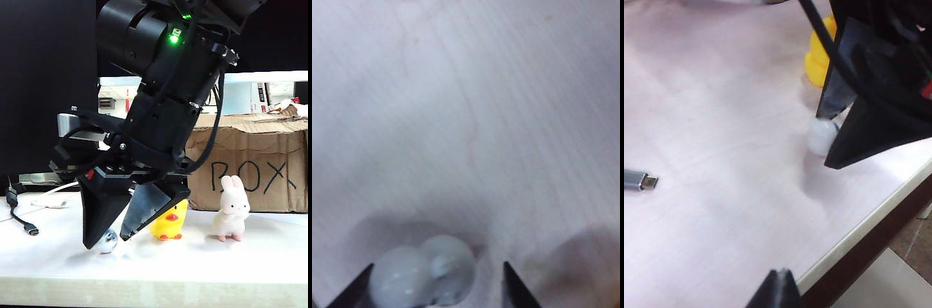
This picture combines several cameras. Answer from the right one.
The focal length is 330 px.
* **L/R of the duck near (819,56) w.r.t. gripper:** right
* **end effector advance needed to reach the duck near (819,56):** 7.1 inches
